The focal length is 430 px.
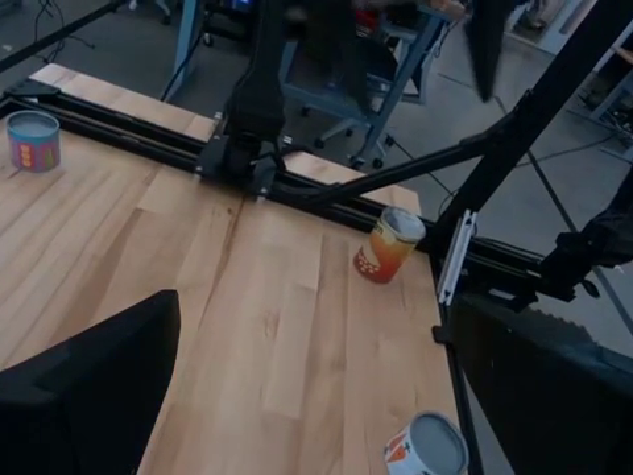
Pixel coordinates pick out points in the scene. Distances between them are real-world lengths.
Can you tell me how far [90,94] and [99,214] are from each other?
310 millimetres

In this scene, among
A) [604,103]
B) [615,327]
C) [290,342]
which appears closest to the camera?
[290,342]

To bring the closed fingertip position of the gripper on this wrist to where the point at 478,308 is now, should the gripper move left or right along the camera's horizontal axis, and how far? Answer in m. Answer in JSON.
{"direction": "right", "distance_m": 0.034}

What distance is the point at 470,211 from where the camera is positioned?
702mm

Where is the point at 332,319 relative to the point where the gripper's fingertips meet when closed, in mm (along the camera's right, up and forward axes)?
(19, -91, 466)

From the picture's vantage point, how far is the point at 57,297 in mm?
448

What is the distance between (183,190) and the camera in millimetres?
651

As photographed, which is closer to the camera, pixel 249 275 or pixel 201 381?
pixel 201 381

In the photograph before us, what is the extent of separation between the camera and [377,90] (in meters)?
2.552

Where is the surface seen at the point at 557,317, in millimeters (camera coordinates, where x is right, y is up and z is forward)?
(1242, -415, 2292)

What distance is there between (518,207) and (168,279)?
3.015 metres

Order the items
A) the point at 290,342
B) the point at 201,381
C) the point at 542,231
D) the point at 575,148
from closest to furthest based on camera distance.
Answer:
the point at 201,381 → the point at 290,342 → the point at 542,231 → the point at 575,148

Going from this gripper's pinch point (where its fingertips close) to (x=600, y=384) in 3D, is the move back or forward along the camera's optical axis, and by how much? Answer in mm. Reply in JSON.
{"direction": "back", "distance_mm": 42}

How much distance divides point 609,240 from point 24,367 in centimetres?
80.4

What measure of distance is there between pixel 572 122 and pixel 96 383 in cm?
596.2

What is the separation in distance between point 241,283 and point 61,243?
22.9cm

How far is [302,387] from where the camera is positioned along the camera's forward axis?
486mm

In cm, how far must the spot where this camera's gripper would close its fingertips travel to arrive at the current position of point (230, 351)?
40.2

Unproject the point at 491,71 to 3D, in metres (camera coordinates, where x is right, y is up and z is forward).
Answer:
(0.113, 0.108, 0.287)

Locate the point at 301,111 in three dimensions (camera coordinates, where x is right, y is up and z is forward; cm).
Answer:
(-11.1, 87.1, 296.3)

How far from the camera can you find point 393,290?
66.1 cm

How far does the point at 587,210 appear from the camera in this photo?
3.428 m

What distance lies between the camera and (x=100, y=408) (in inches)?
2.56

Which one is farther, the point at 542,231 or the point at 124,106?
the point at 542,231

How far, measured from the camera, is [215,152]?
686mm

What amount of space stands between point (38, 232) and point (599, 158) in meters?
5.174

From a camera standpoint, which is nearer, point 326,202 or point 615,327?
point 326,202
